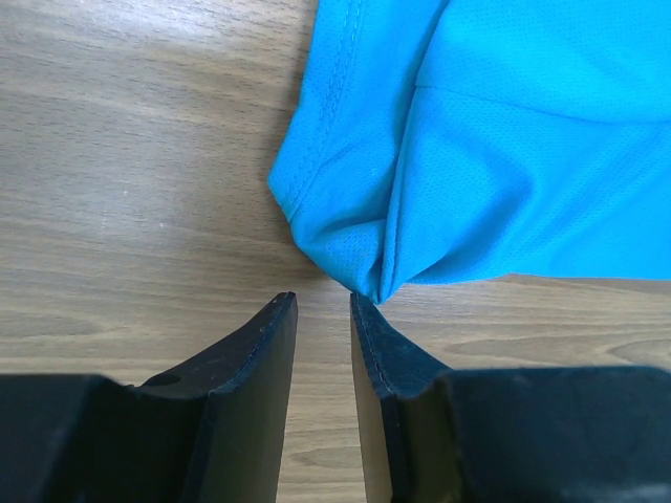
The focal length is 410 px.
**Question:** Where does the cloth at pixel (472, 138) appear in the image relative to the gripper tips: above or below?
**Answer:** above

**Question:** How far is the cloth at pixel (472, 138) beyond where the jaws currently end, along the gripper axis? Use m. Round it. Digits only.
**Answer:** 0.03

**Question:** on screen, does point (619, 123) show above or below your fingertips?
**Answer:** above

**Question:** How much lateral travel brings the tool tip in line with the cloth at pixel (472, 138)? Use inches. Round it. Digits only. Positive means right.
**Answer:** +2

